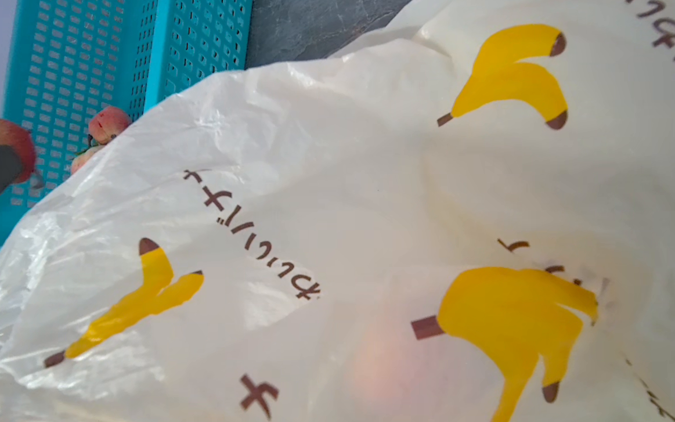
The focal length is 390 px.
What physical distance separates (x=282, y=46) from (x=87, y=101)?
0.25 meters

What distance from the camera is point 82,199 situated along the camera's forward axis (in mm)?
132

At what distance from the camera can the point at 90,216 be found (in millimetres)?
128

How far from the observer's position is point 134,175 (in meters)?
0.14

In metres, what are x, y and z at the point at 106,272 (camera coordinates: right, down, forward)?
(-0.075, 0.019, 0.119)

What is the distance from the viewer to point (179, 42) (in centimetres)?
26.6

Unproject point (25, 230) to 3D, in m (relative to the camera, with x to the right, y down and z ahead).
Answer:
(-0.116, 0.007, 0.135)

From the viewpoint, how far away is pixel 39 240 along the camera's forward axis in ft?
0.43

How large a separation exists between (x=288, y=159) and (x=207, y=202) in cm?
3.6

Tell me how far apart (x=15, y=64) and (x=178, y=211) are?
382mm

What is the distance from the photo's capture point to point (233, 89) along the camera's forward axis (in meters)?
0.16

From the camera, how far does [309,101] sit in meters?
0.16

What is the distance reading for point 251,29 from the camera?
362mm

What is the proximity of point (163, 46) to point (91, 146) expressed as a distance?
246mm

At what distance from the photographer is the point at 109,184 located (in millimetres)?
137

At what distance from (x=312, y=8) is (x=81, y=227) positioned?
10.42 inches

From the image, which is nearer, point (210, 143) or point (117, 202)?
point (117, 202)

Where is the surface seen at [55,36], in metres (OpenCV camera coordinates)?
(-0.298, -0.170, 0.404)

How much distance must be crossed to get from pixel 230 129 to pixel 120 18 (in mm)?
407
